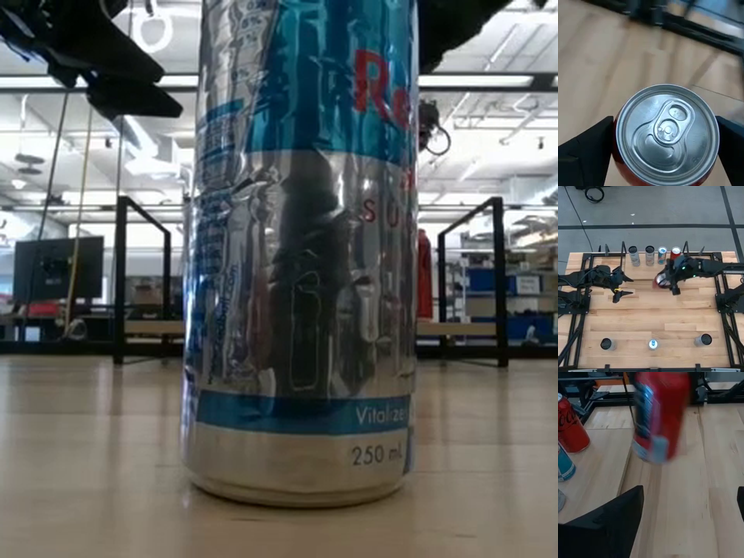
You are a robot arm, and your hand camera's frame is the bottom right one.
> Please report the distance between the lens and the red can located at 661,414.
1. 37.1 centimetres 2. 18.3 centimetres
2
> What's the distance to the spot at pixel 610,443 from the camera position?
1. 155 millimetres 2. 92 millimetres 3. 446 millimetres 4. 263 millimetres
3
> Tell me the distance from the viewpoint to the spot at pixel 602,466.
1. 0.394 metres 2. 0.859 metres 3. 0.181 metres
1
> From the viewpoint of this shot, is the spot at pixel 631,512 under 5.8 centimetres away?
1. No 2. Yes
1
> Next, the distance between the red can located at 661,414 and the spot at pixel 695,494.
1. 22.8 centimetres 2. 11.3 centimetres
1
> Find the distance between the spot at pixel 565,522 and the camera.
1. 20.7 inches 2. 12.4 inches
2
